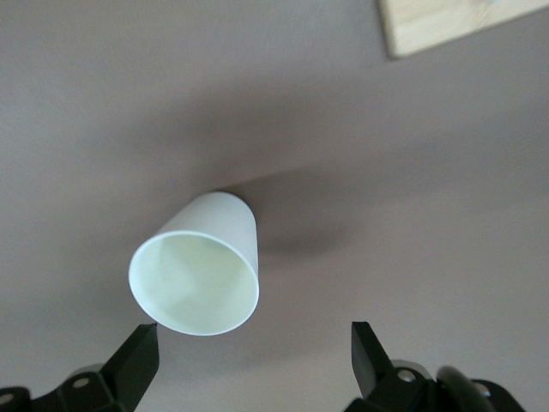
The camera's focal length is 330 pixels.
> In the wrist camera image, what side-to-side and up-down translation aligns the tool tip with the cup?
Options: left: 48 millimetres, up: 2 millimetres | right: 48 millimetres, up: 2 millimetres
left: 48 millimetres, up: 2 millimetres
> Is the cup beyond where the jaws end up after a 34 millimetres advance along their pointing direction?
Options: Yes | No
Yes
